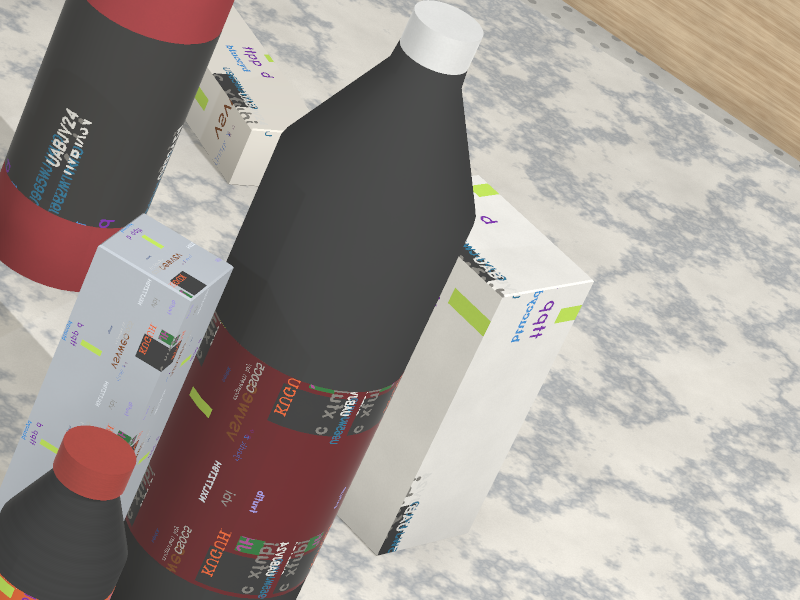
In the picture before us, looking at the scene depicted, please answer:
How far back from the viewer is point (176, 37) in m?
1.558

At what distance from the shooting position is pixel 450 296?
149.0 centimetres

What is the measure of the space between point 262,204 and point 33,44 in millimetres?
520

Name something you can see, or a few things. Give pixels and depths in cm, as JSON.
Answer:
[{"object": "bottle", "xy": [311, 328], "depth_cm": 133.4}]

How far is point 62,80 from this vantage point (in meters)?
1.580

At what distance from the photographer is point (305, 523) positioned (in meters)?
1.395

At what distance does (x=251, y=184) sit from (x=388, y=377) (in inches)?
17.34

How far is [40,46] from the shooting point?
182.7cm

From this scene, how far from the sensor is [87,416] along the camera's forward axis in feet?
4.345

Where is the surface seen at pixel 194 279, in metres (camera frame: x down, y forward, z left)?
(-0.008, 1.298, 0.082)

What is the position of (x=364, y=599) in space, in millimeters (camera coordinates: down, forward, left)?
(139, 1512, 16)

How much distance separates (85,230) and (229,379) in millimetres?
275

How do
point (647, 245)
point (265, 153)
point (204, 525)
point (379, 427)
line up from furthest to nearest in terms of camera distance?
point (647, 245), point (265, 153), point (379, 427), point (204, 525)

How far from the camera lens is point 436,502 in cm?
154.8

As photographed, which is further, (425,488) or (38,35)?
(38,35)

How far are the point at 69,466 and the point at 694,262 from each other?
0.725 metres

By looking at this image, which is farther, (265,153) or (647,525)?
(265,153)

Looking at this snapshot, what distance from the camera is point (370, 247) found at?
1313 mm
